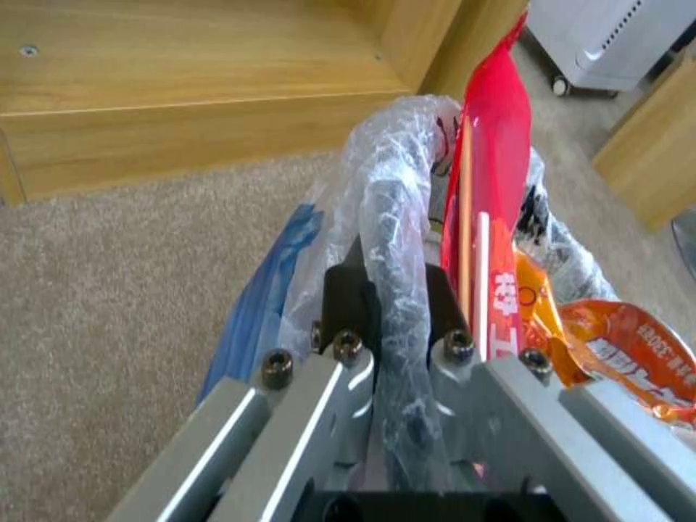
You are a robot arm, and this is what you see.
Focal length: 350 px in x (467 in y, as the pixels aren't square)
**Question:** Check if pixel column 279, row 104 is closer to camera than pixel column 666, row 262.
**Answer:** yes

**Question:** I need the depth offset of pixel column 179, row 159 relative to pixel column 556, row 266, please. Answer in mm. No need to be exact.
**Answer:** Around 257 millimeters deeper.

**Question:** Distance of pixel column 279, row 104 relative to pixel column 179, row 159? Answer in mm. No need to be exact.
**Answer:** Roughly 148 millimeters in a straight line.

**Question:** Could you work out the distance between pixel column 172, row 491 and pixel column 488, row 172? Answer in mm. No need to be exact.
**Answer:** Estimated: 139 millimeters.

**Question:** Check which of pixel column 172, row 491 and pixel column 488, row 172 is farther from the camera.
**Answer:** That would be pixel column 488, row 172.

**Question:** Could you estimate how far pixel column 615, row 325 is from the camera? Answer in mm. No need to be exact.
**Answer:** It's roughly 184 millimeters from the lens.

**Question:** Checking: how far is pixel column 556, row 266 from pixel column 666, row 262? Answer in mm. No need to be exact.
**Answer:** The distance is about 1187 millimeters.

